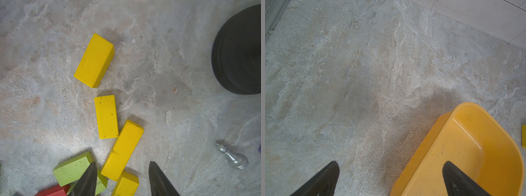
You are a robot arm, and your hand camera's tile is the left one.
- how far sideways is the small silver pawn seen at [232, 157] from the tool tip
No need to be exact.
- It comes to 7 in right.
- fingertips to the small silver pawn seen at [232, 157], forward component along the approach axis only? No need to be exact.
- Estimated 2 in.
